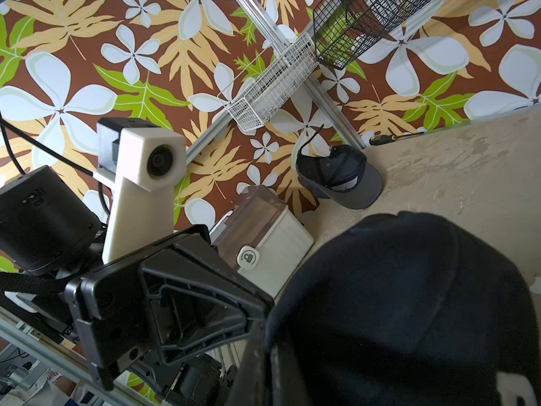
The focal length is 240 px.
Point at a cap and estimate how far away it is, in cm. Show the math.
Position in the image: (342, 176)
Edges: (296, 157), (382, 189)
Size in the image = sqrt((382 - 296)^2 + (189 - 157)^2) = 92 px
Real size: about 27.0 cm
Distance = focal length * real size / size in the image = 240 * 27.0 / 92 = 70.4 cm
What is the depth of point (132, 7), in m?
0.67
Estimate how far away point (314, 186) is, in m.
0.71
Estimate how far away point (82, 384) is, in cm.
60.2
